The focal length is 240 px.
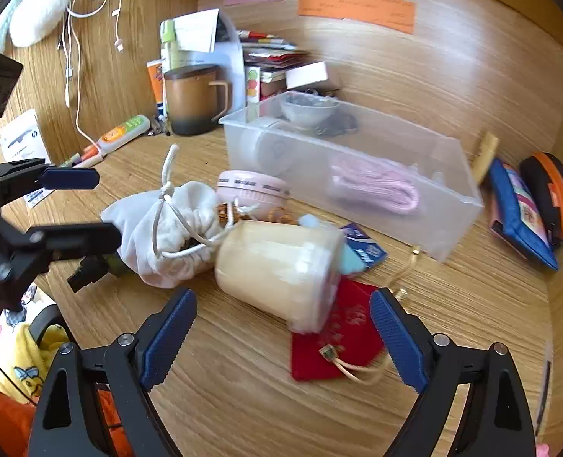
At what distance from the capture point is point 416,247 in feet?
0.660

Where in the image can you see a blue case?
(522, 214)

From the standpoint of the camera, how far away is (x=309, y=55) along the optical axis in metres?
0.353

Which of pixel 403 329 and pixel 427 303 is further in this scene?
pixel 427 303

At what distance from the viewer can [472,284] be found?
17.4 centimetres

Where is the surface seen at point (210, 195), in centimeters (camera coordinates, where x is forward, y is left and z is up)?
(15.7, 4.9, 2.2)

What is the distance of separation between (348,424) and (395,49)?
0.472 meters

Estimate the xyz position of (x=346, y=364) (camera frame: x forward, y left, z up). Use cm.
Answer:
(11.9, -3.8, -8.0)

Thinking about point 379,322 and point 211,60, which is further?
point 211,60

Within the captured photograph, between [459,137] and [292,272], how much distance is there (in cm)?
40.1

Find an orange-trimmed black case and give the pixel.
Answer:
(554,196)

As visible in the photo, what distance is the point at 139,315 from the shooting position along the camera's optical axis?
14.7 centimetres

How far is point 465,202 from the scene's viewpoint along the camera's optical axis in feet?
0.468

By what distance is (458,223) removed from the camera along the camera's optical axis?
157 millimetres

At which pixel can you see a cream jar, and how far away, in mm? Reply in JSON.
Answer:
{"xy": [282, 272], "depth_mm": 115}

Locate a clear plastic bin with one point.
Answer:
(454, 188)

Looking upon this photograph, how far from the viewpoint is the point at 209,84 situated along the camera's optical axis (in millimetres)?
307

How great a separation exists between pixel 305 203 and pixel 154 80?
0.420 meters

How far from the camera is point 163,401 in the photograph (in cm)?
10.6

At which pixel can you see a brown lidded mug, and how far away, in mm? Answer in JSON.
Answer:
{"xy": [193, 100], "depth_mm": 312}

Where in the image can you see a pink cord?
(373,188)

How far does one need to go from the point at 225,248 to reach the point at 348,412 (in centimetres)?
12.8

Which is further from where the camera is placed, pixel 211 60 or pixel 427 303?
pixel 211 60
